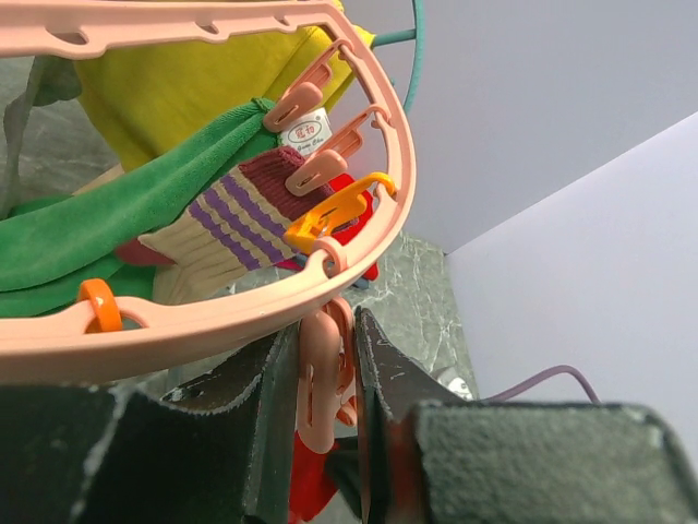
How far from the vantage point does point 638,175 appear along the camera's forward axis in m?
0.851

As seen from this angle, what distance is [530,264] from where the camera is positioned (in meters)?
0.973

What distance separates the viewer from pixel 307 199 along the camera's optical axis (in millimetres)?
240

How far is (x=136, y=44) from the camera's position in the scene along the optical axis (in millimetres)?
156

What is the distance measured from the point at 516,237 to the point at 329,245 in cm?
98.2

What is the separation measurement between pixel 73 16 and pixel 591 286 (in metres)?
0.935

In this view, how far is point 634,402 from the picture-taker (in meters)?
0.746

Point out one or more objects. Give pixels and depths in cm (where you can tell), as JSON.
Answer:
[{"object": "green cloth", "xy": [98, 218]}, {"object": "hanger", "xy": [218, 311]}, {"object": "pink clip", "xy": [325, 381], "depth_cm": 13.3}, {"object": "yellow shirt", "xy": [185, 87]}, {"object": "orange clip", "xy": [338, 207], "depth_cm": 18.5}]

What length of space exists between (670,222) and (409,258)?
0.508 meters

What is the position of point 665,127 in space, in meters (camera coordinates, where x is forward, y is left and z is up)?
(0.826, -0.623, 0.269)

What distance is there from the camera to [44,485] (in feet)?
0.098

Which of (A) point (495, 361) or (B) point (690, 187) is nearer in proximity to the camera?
(B) point (690, 187)

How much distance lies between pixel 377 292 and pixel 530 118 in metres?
0.430

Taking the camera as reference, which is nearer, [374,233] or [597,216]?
[374,233]

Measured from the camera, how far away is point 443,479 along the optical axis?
3.0 cm

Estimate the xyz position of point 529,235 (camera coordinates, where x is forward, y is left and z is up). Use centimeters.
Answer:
(99.7, -42.6, 6.9)

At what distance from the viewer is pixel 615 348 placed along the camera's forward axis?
0.792 meters

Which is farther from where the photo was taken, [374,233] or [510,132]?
[510,132]
